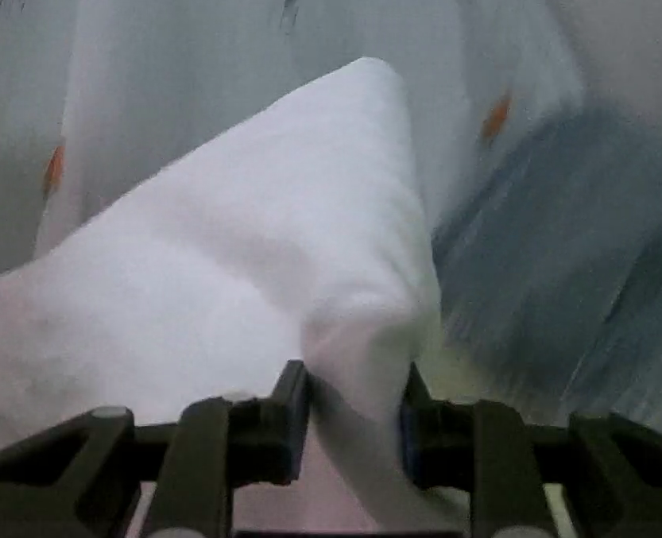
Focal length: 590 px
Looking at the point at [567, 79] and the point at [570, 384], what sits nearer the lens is the point at [570, 384].
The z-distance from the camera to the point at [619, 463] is 71 mm.
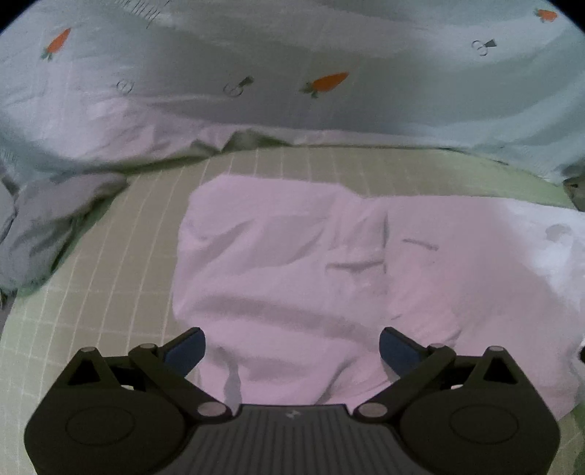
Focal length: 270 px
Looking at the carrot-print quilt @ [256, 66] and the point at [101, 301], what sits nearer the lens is the point at [101, 301].
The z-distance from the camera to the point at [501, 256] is 280 mm.
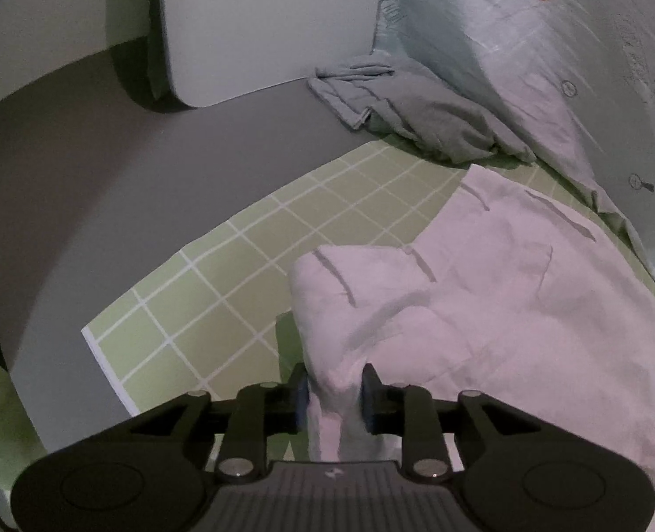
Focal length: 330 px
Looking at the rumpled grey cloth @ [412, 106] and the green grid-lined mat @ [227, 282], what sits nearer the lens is the green grid-lined mat.
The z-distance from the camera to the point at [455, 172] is 356 mm.
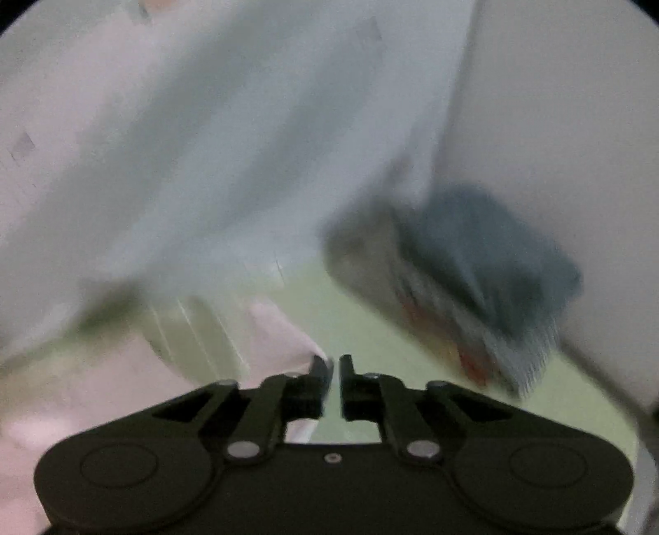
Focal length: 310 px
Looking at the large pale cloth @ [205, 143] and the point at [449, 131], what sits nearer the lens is the large pale cloth @ [205, 143].
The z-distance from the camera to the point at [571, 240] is 446 mm.
